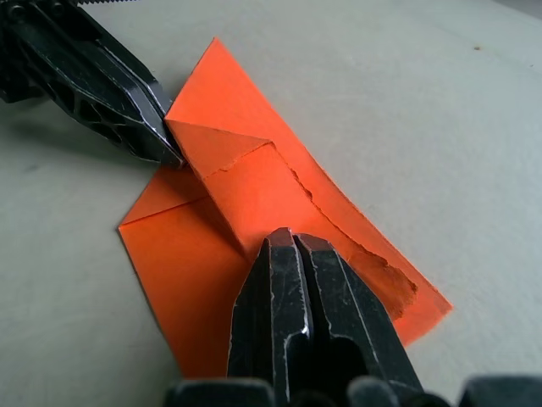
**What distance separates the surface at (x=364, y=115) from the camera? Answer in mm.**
Its depth is about 151 millimeters.

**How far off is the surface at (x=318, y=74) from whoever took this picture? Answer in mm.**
The camera is 168 millimeters from the surface at (x=318, y=74).

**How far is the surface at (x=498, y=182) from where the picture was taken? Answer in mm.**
I'd estimate 132 millimeters.

